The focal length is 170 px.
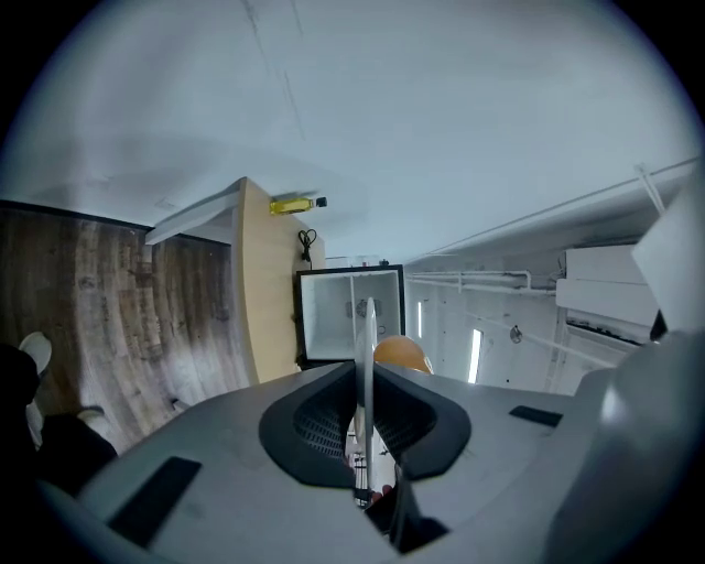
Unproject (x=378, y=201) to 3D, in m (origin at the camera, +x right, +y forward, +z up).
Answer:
(0.098, 0.651, 0.333)

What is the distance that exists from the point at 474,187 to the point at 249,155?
29.03 inches

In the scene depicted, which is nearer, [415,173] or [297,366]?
[415,173]

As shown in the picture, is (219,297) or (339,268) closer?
(339,268)

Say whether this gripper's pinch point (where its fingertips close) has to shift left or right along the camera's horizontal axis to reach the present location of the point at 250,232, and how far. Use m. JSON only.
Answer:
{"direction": "left", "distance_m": 0.301}

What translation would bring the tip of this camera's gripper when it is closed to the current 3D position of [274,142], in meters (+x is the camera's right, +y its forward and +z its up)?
(-0.186, 0.174, 0.360)

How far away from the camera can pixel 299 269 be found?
768 mm

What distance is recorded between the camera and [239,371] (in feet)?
3.59

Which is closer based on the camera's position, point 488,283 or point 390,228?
point 390,228

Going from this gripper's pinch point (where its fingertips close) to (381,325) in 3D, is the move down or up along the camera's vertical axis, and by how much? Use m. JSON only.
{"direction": "down", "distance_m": 0.183}

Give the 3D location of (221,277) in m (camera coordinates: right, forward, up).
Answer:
(-0.976, 1.031, 0.027)

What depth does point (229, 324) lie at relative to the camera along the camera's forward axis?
1075 millimetres

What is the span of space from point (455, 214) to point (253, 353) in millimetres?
1086

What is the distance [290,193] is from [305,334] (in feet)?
1.84

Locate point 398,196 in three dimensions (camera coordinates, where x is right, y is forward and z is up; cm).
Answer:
(17.4, 61.4, 33.8)

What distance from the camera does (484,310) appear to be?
2.72m

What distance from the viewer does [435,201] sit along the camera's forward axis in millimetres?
648

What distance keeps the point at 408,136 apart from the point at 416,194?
0.33 metres

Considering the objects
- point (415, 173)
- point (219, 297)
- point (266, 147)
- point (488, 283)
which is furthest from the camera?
point (488, 283)

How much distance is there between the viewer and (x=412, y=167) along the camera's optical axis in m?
0.42

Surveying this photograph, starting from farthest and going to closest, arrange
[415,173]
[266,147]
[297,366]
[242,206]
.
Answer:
[297,366]
[415,173]
[242,206]
[266,147]

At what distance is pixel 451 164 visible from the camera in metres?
0.39

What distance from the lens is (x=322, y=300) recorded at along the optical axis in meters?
0.85

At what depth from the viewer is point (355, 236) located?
4.050 feet

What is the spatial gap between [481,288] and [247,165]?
2.64 metres

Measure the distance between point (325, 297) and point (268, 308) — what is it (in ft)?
1.26

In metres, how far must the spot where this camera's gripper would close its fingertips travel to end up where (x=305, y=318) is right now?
0.62
